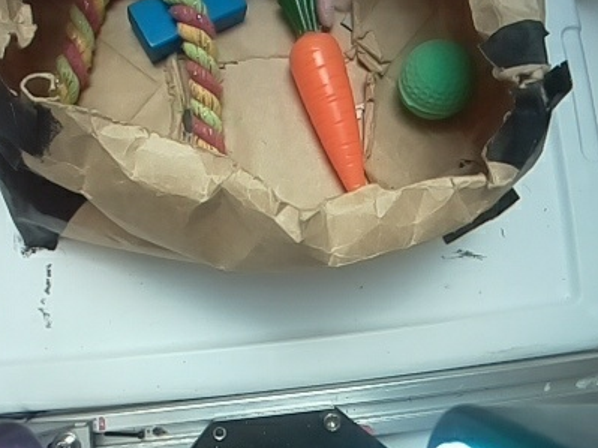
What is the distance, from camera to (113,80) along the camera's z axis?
0.933 ft

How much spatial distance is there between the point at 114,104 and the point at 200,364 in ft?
0.527

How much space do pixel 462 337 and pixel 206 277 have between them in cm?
15.7

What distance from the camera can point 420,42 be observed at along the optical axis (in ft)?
1.012

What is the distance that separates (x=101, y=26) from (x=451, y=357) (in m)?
0.287

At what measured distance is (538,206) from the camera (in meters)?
0.323

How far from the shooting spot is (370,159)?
0.974ft

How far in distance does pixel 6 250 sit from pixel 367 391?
0.233m

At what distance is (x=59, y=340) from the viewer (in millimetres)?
270

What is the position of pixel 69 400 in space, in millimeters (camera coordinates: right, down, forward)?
(-133, 103, 266)

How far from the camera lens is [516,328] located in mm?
310

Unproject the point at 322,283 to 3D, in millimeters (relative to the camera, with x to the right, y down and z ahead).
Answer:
(15, 35, 297)

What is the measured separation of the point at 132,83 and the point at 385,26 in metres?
0.153

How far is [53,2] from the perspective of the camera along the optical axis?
0.282 metres

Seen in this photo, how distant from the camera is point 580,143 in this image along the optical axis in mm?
330

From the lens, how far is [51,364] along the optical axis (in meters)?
0.267

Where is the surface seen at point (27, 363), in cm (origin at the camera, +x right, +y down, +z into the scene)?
(-15.9, 8.1, 26.5)

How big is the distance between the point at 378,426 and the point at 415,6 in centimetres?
24.9
